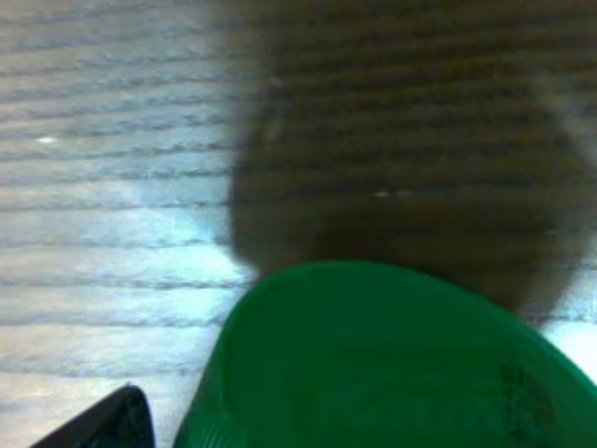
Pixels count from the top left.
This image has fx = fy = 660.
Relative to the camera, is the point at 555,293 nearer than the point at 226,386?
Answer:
no
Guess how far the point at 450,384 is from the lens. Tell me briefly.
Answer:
About 3.6 inches from the camera.
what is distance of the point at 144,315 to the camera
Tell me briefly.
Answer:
I'd say 5.3 inches.
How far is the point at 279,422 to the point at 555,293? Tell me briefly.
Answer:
Looks like 2.3 inches.
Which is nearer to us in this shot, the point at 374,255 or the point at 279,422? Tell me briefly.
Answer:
That's the point at 279,422.
